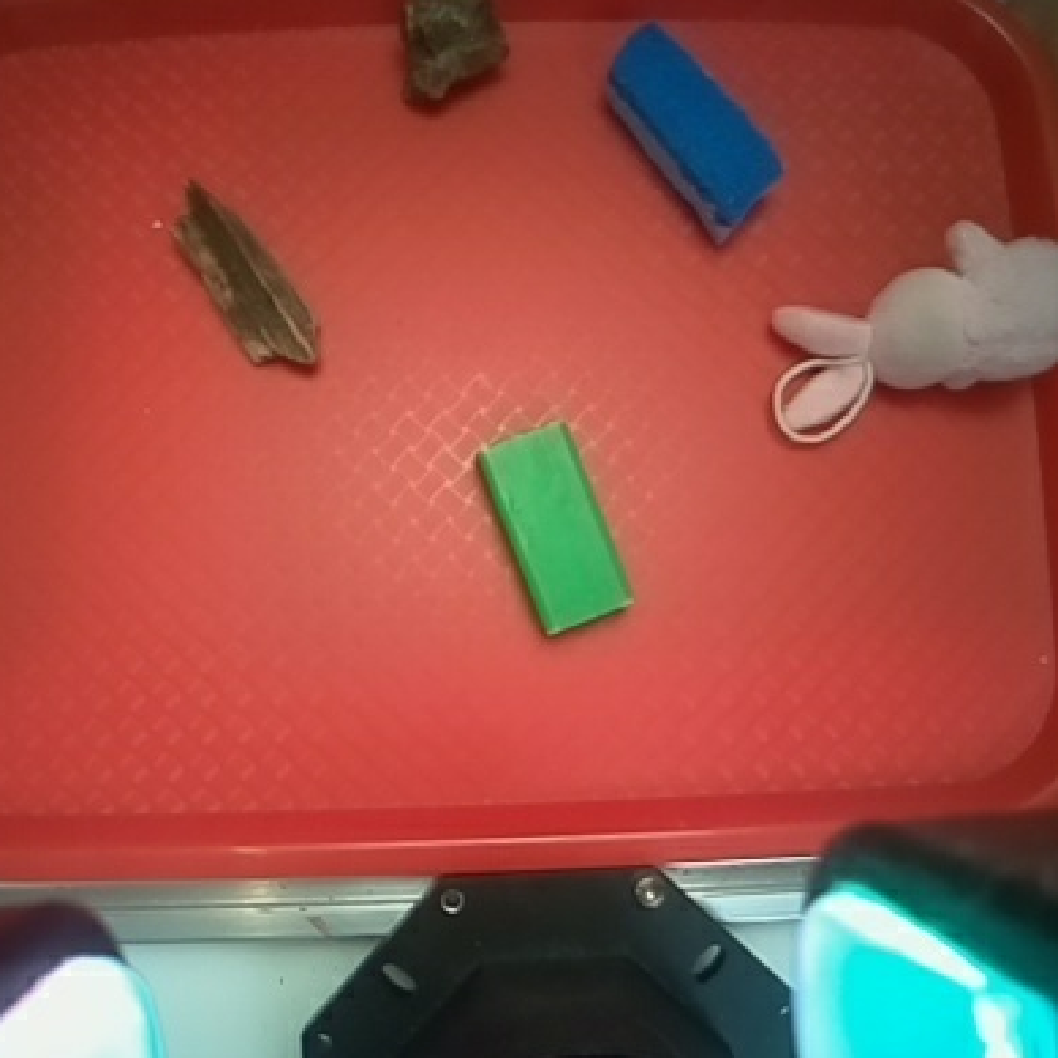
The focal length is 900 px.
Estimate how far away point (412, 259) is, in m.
0.282
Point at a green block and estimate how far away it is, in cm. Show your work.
Location: (550, 529)
Edge pixels: (518, 437), (592, 621)
Apparent span = sqrt((592 - 518)^2 + (621 - 437)^2) = 198 px
True span ≈ 5.9 cm
Depth = focal length * true span / apparent span = 900 * 5.9 / 198 = 26.8 cm
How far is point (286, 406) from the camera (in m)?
0.278
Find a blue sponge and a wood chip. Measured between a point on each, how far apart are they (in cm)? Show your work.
Blue sponge: pixel (692, 129), depth ≈ 27.1 cm
Wood chip: pixel (248, 276), depth ≈ 27.5 cm
Gap in the image plane ≈ 14.5 cm
Depth gap = 27.5 - 27.1 = 0.4 cm
Straight-line distance = sqrt(gap in the image plane^2 + depth gap^2) = sqrt(14.5^2 + 0.4^2) = 14.5 cm
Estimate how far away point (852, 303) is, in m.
0.283
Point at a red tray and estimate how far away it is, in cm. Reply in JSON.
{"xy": [202, 681], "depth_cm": 27.3}
